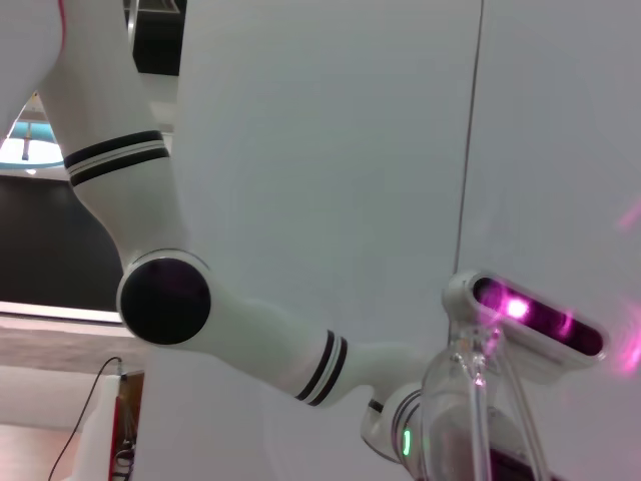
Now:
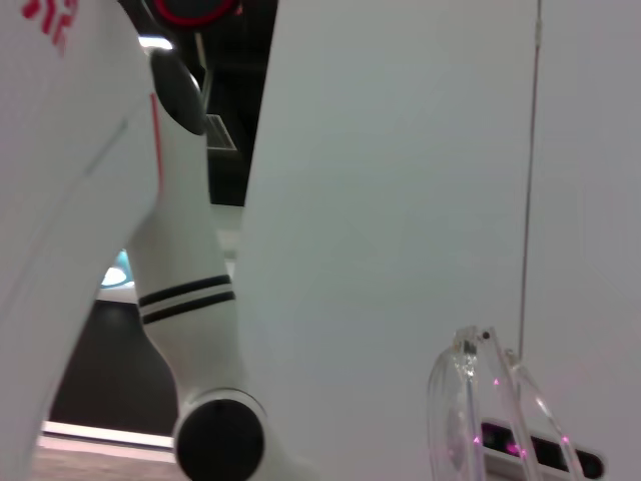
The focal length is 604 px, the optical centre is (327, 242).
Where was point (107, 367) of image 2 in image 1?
[58, 248]
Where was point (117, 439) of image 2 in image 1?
[77, 317]
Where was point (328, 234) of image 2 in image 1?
[269, 95]
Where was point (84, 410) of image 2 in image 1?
[40, 291]
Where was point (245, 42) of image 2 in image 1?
out of view
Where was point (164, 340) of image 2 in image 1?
[96, 201]
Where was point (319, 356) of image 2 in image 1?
[267, 220]
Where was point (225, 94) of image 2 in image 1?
out of view
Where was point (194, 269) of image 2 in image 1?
[120, 124]
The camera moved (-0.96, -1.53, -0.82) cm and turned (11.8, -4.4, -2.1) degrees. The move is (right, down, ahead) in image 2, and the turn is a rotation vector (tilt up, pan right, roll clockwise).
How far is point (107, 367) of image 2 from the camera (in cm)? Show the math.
In image 1: (58, 248)
Lens distortion: small
Corrected for the turn = (58, 248) rotated by (-11.8, 4.4, 2.1) degrees = (105, 363)
Parallax in y = 363 - 367 = -4 px, too small to triangulate
Depth ≈ 451.6 cm
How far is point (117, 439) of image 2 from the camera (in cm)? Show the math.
In image 1: (77, 317)
Lens distortion: small
Corrected for the turn = (77, 317) rotated by (-11.8, 4.4, 2.1) degrees = (115, 436)
Parallax in y = 436 - 439 = -3 px, too small to triangulate
Depth ≈ 452.4 cm
